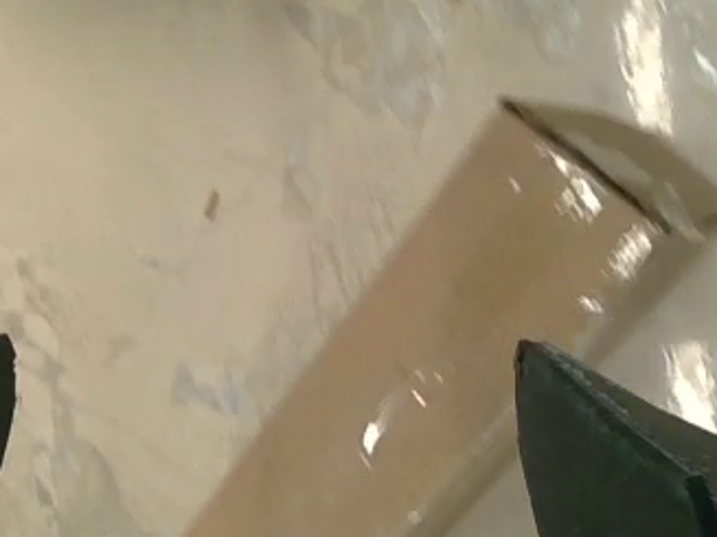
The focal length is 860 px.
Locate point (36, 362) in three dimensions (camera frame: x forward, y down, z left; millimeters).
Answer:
(623, 70, 239)

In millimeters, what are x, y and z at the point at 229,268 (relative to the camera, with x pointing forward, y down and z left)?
(530, 0, 81)

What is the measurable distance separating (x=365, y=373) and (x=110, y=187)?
356 mm

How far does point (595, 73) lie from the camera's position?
16.32 inches

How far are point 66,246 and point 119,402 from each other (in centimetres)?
11.7

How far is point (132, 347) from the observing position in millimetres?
574

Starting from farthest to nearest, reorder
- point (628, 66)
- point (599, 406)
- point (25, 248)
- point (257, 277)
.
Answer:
point (25, 248)
point (257, 277)
point (628, 66)
point (599, 406)

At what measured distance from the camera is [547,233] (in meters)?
0.243

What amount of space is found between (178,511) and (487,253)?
0.388 metres

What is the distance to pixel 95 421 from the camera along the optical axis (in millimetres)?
598

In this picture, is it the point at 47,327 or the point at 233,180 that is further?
the point at 47,327

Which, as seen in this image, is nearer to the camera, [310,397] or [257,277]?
[310,397]

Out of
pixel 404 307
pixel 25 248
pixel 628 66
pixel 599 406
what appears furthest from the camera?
pixel 25 248

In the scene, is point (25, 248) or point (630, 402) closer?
point (630, 402)

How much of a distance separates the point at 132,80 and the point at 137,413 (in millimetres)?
225

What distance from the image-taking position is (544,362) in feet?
0.450

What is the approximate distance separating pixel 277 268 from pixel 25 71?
0.854ft

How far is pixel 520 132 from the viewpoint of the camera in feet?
0.802

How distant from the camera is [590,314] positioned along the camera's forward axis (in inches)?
9.41

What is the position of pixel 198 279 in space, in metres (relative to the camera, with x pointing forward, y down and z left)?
(0.543, 0.007, 0.103)

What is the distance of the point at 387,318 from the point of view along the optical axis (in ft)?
0.885

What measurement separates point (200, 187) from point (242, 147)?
1.60 inches

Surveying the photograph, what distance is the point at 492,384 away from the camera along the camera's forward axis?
254 mm
